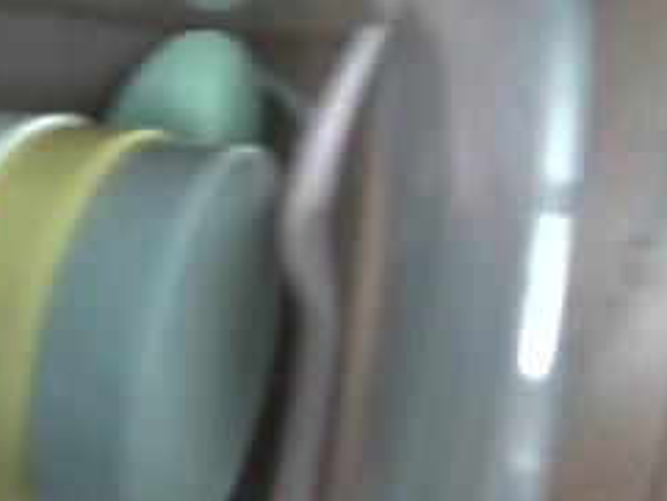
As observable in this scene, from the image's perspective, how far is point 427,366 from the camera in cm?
21.6

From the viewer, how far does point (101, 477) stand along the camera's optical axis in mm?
130

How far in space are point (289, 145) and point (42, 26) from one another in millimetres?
62

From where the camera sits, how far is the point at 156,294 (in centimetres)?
12.7

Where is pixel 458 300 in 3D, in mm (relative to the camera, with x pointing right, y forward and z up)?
(28, 214, -12)

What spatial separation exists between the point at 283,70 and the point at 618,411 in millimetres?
112

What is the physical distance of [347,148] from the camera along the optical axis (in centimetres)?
20.8

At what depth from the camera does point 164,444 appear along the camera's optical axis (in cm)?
13.1

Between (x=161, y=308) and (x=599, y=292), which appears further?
(x=599, y=292)

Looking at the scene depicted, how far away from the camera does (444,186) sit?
0.21 metres

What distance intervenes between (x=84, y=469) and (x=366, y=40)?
118mm

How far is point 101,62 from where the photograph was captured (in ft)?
0.66

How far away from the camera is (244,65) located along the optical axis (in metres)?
0.20

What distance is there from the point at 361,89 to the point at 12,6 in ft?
0.27

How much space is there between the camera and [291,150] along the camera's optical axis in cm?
20.7

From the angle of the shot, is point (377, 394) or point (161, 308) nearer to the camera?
point (161, 308)

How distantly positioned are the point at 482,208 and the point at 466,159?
0.01 m

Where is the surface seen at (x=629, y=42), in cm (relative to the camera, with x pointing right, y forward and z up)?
(6.5, 20.9, 4.6)

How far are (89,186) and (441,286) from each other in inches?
4.02

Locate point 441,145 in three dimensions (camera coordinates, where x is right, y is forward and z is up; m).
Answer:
(0.024, 0.209, 0.024)

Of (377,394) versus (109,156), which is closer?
(109,156)
